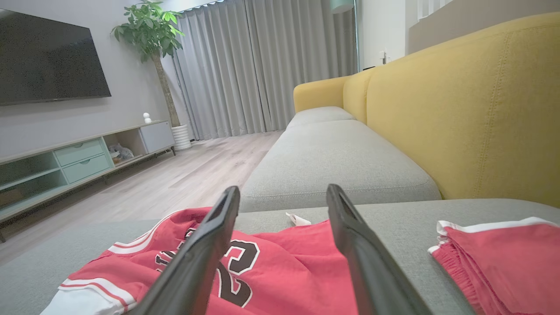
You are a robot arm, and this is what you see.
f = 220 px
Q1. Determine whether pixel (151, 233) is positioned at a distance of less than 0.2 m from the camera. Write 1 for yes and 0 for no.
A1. 0

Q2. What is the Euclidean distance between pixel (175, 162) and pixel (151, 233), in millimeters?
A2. 2513 mm.

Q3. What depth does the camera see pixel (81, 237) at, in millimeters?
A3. 449 mm.

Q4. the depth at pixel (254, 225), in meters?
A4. 0.388 m.

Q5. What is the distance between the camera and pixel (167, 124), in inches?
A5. 109.7 in.

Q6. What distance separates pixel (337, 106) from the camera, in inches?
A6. 95.1 in.

